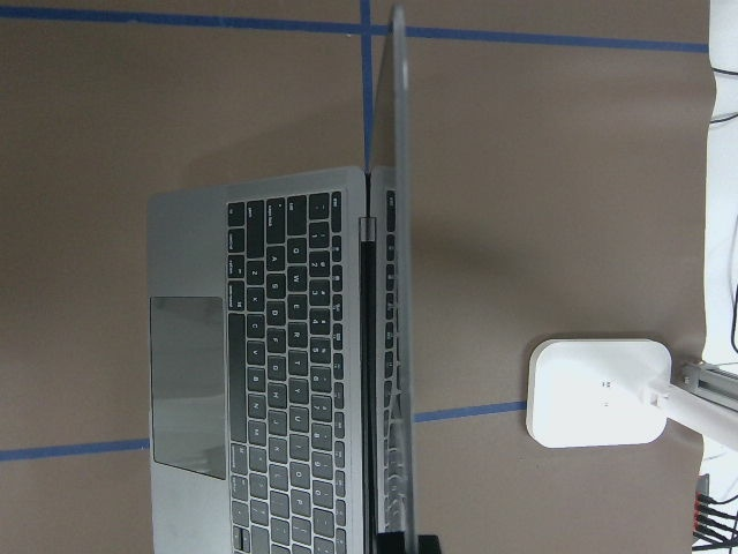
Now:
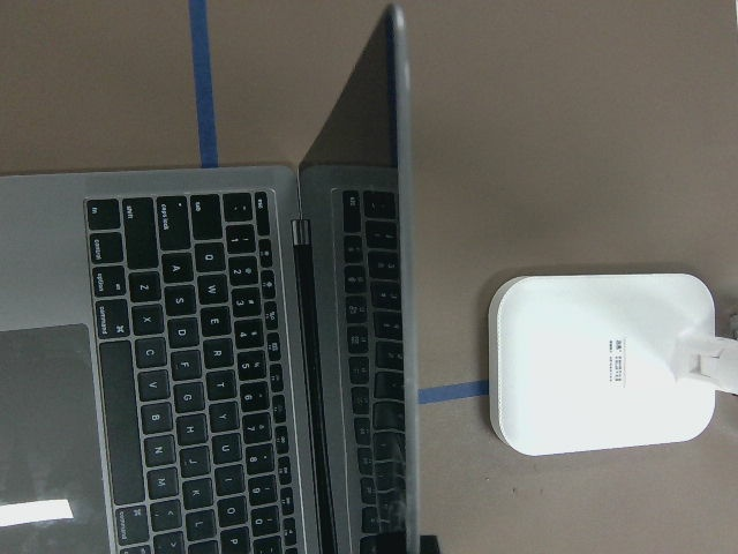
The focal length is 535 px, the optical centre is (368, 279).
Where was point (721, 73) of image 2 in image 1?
[691, 209]
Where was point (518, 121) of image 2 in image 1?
[556, 242]
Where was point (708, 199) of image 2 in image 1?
[674, 291]
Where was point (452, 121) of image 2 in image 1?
[516, 242]
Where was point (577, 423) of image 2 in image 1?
[578, 429]
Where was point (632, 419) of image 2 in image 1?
[613, 429]
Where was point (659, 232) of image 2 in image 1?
[640, 312]
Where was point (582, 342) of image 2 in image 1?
[586, 381]
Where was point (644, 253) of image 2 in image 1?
[629, 325]
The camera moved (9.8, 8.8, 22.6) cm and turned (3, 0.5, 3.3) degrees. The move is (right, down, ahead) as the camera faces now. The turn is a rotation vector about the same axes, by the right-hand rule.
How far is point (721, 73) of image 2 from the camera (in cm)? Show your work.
Same point in image 1: (691, 209)
Lens distortion: small
Without the rotation = (691, 209) rotated by (-3, -0.5, -3.3) degrees = (679, 220)
Shift in y = 220 - 73 = 147 px
Pixels from centre = 220 - 279 = -59 px
Depth = (focal length * move down - pixels from centre * move ahead) / shift = (535 * 8.8 - (-59) * 22.6) / 147 = (4708 - (-1333.4)) / 147 = 6041.4 / 147 = 41.1 cm
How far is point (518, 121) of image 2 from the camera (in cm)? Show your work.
Same point in image 1: (556, 242)
Lens distortion: small
Without the rotation = (556, 242) rotated by (-3, -0.5, -3.3) degrees = (549, 260)
Shift in y = 260 - 121 = 139 px
Pixels from centre = 260 - 279 = -19 px
Depth = (focal length * move down - pixels from centre * move ahead) / shift = (535 * 8.8 - (-19) * 22.6) / 139 = (4708 - (-429.4)) / 139 = 5137.4 / 139 = 37.0 cm
